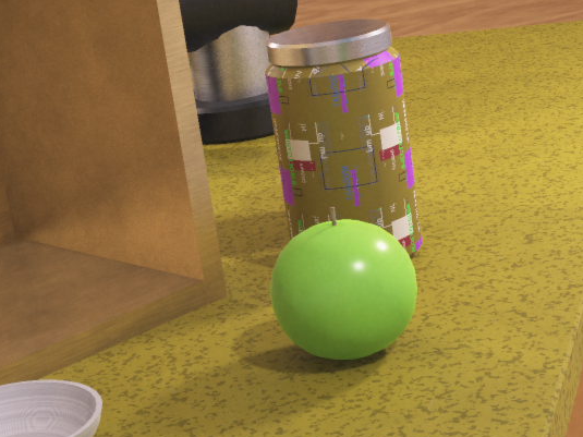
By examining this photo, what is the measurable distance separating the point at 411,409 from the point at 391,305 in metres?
0.06

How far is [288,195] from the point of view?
911 millimetres

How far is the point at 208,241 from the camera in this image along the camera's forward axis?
0.89 meters

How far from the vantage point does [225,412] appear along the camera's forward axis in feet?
2.40

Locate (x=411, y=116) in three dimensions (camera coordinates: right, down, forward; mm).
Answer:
(111, -95, 1312)

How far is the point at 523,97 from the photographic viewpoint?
1.32m

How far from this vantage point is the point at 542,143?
3.783 ft

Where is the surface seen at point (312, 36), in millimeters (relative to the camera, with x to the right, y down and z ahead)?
(13, -115, 889)

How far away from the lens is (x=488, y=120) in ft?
4.11

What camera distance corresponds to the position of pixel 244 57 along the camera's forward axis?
51.81 inches

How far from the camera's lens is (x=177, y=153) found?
86.9 cm

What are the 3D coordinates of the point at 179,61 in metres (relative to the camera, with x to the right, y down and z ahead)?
(-0.068, -0.095, 0.855)

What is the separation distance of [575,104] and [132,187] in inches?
19.88

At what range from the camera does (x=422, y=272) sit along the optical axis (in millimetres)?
894
